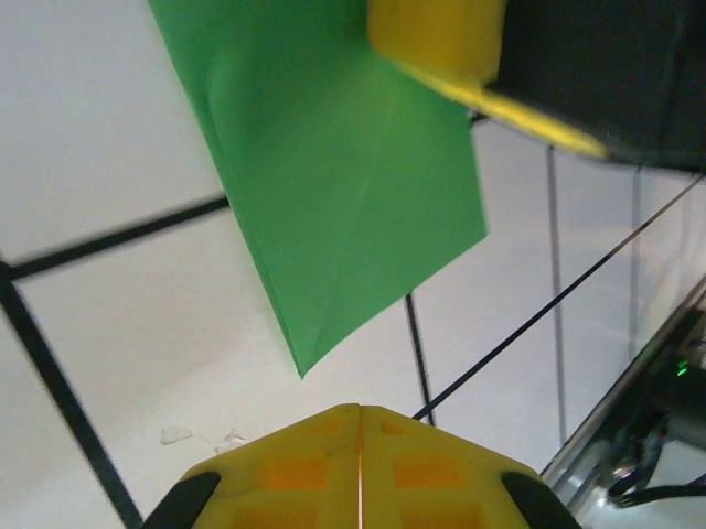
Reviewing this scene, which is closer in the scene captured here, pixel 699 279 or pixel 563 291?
pixel 563 291

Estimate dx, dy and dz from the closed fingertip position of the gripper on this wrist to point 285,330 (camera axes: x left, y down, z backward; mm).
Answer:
(20, -16, -29)

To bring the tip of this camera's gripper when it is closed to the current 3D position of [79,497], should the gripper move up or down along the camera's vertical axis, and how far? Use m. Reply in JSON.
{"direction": "down", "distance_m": 0.017}

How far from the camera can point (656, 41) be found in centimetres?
7.4

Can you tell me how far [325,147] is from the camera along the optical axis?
0.122 meters

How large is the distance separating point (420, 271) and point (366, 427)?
0.275 ft

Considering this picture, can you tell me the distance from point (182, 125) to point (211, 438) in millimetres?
79

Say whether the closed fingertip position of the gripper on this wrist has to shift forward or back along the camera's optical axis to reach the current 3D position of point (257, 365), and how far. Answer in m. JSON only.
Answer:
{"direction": "forward", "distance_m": 0.026}

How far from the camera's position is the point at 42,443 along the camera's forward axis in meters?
0.090

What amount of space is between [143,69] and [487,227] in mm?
132

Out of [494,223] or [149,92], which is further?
[494,223]

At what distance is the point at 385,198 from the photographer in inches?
5.45

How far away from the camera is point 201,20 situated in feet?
0.313

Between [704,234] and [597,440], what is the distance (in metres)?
0.226

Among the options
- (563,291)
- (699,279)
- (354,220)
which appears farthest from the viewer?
(699,279)

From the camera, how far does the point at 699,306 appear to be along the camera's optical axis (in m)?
0.403

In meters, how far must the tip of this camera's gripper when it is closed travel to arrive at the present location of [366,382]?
0.054

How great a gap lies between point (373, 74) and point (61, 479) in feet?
0.420

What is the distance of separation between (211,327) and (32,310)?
0.123 ft

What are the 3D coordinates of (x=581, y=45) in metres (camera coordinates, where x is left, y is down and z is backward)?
(-0.042, -0.040, -0.078)

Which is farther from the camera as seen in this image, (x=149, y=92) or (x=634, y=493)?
(x=634, y=493)

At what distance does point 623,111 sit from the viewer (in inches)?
3.14

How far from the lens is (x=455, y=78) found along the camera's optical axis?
3.52 inches

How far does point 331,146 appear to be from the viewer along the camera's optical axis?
0.123m

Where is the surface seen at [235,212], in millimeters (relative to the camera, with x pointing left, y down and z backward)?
(29, -14, -108)

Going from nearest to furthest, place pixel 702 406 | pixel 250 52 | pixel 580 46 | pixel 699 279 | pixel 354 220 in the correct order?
pixel 580 46
pixel 250 52
pixel 354 220
pixel 702 406
pixel 699 279

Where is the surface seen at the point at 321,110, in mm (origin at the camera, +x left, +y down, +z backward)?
(8, -43, -118)
